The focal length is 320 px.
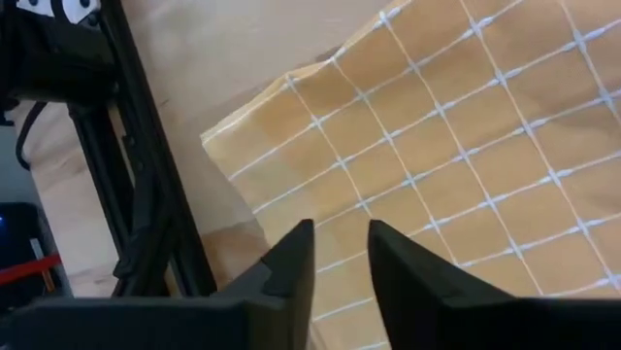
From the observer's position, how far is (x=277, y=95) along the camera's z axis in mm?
217

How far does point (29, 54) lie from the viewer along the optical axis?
19.2cm

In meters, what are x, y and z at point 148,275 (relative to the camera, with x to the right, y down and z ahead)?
(-0.109, 0.065, 0.207)

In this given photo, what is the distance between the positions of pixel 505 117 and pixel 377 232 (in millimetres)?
133

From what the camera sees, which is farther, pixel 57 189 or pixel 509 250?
pixel 57 189

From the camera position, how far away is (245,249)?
9.80 inches

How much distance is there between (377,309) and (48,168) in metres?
0.35

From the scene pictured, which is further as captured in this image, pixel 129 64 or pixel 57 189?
pixel 57 189

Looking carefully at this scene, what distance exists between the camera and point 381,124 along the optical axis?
202mm

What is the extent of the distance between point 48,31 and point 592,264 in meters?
0.36

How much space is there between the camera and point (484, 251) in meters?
0.19

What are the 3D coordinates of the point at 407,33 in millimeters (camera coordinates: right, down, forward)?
(56, -86, 186)

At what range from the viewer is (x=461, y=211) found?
19.1 cm

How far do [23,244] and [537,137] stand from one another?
6.484 feet

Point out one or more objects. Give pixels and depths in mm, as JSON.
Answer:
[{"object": "towel", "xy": [466, 126], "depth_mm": 185}]

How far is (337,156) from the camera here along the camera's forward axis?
0.21 m

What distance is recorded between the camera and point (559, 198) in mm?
173
